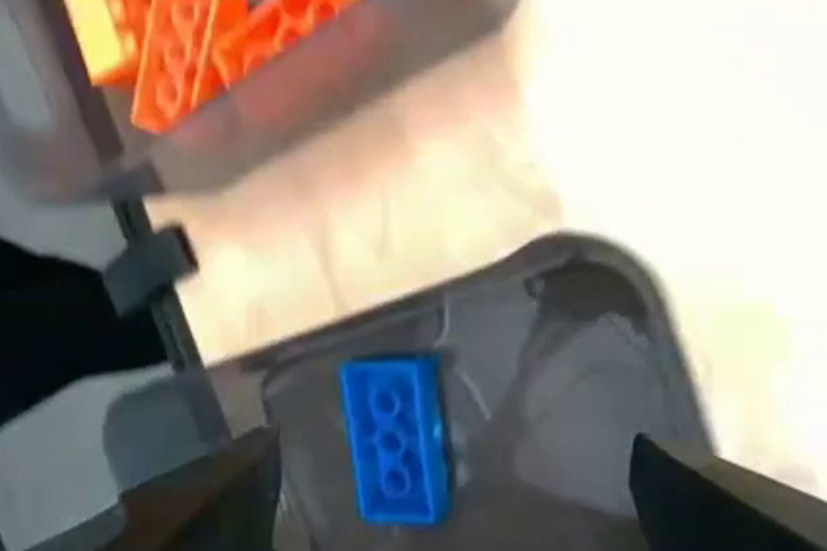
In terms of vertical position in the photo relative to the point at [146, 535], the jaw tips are further up.
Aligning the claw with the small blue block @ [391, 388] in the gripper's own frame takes 16 mm to the left and 45 mm down.
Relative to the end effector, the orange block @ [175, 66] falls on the left.
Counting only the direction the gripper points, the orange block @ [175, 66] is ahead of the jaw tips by 180 mm.
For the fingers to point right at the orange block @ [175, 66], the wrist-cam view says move up.
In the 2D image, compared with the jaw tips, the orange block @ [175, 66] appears higher.
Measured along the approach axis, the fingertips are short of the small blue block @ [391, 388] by 125 mm.
